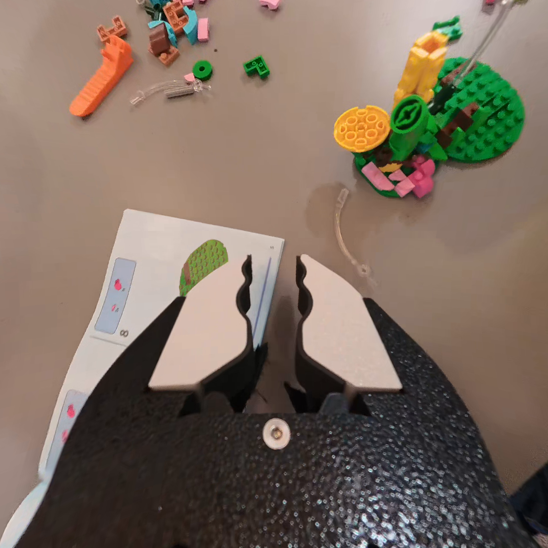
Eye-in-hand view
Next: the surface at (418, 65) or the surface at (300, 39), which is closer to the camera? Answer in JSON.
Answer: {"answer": "surface at (418, 65)"}
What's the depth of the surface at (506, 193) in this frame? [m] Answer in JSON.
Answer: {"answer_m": 0.151}
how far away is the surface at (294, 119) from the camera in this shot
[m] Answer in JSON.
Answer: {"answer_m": 0.174}
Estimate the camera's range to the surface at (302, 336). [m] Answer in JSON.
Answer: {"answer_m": 0.077}
